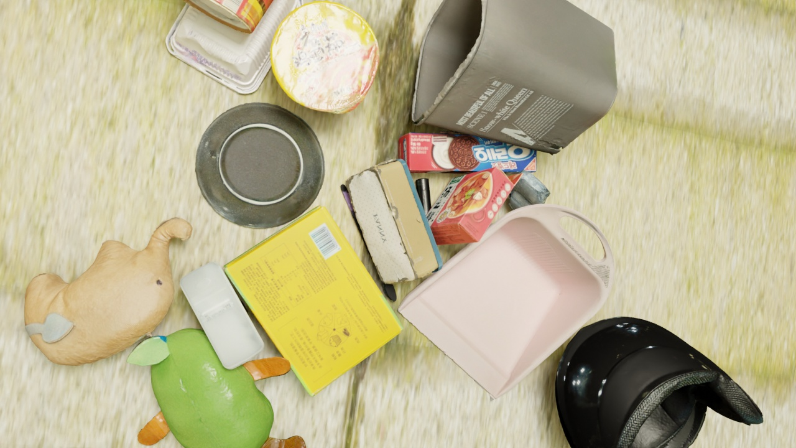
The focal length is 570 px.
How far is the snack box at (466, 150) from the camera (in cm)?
86.0
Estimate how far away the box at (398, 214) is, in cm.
80.4
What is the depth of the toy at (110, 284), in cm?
71.8
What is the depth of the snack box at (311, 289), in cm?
78.6
